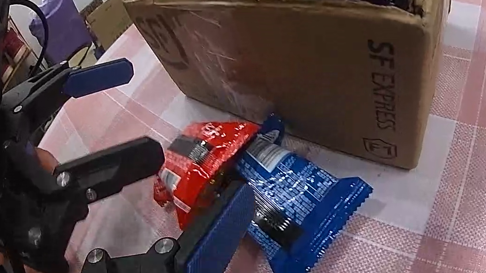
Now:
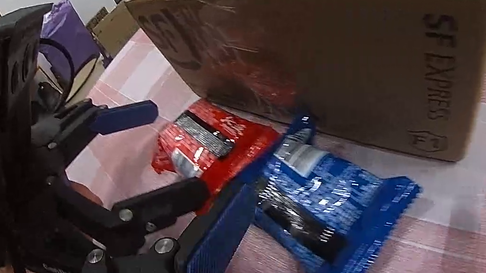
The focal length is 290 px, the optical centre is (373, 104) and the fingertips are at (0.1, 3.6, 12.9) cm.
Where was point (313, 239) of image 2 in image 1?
[272, 226]
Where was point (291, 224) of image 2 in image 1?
[256, 213]
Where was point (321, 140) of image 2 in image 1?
[290, 141]
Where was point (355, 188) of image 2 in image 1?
[311, 184]
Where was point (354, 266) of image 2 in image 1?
[309, 255]
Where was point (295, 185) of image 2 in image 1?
[261, 178]
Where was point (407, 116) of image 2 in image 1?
[360, 125]
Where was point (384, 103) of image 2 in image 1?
[340, 112]
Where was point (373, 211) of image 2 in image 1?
[326, 205]
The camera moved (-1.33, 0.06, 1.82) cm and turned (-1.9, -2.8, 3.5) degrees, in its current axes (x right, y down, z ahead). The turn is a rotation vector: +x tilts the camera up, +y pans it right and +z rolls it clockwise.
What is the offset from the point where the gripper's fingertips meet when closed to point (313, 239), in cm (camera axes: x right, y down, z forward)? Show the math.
In image 1: (272, 226)
Lens distortion: too large to triangulate
Depth ≈ 11.8 cm
Right of the camera ≈ -2.7 cm
Down from the camera ≈ 6.1 cm
From the fingertips = (right, down, depth) − fingertips = (-2.7, 6.1, 11.8) − (0.1, 3.6, 12.9) = (-2.8, 2.5, -1.1) cm
Between the fingers? no
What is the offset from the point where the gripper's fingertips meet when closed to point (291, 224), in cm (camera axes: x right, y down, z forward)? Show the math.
In image 1: (256, 213)
Lens distortion: too large to triangulate
Depth ≈ 12.2 cm
Right of the camera ≈ -3.8 cm
Down from the camera ≈ 5.6 cm
From the fingertips = (right, down, depth) − fingertips = (-3.8, 5.6, 12.2) − (0.1, 3.6, 12.9) = (-3.9, 2.0, -0.7) cm
Between the fingers? maybe
